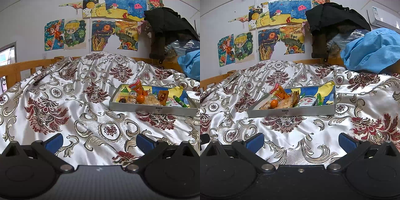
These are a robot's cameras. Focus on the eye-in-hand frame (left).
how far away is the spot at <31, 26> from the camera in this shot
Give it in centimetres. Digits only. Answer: 102.9
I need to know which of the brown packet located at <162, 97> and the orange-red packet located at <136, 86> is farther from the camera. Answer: orange-red packet
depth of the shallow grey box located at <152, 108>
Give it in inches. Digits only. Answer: 14.5
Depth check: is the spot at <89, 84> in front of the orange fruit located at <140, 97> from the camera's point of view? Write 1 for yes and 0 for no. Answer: 0
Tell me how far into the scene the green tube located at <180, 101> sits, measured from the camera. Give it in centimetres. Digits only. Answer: 37.7
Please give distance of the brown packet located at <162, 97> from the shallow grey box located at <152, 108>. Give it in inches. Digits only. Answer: 2.8
